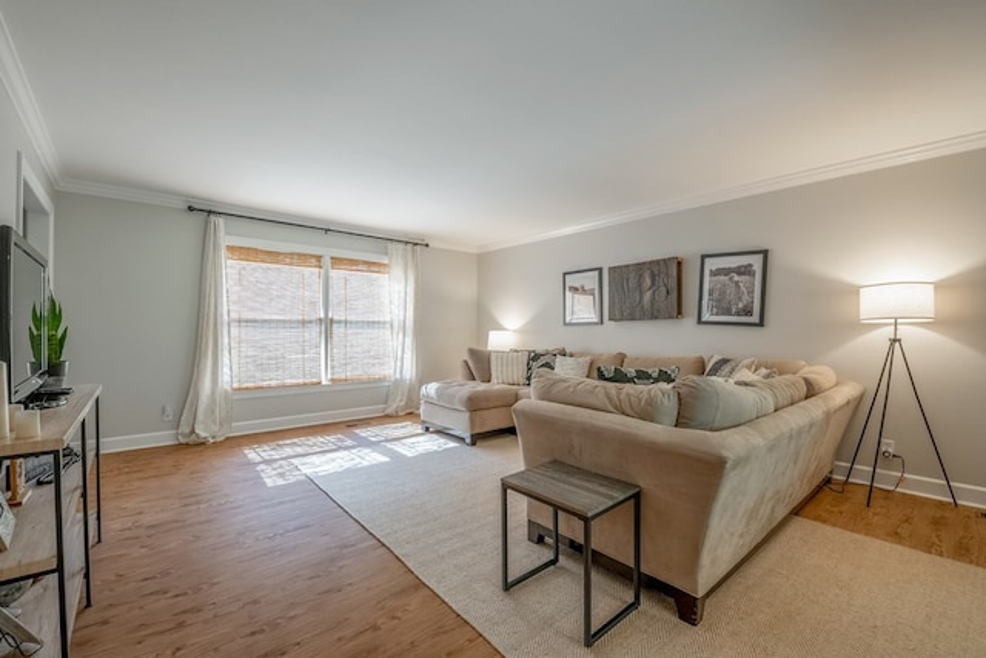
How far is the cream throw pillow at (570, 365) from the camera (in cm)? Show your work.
Edges: (554, 365), (589, 367)
True span ~ 38.0 cm
Apparent span = sqrt((589 - 554)**2 + (367 - 365)**2) = 35 px
Focal length ~ 430 px
Distance = focal length * true span / apparent span = 430 * 38.0 / 35 = 466.9 cm
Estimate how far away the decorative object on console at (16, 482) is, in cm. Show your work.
Edges: (16, 459), (19, 505)
True span ~ 16.6 cm
Apparent span = sqrt((19 - 16)**2 + (505 - 459)**2) = 46 px
Distance = focal length * true span / apparent span = 430 * 16.6 / 46 = 155.2 cm
